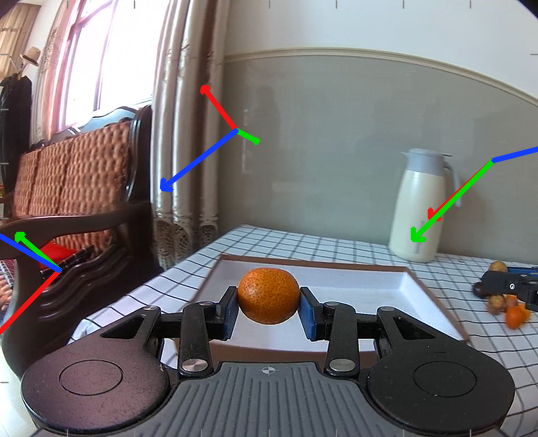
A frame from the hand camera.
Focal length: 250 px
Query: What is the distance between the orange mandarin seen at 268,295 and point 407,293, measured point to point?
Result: 0.363 m
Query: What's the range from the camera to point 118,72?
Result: 0.978 m
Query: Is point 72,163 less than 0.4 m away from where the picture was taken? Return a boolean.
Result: False
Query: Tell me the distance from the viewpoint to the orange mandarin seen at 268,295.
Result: 0.130 m
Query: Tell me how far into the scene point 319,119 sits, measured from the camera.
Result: 0.667 m
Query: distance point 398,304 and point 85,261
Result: 0.875 m
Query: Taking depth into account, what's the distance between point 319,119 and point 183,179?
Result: 0.427 m
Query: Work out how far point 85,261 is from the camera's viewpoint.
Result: 0.667 m
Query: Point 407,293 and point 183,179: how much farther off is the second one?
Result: 0.292 m
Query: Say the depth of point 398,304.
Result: 0.373 m
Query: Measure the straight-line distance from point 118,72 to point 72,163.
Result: 0.576 m
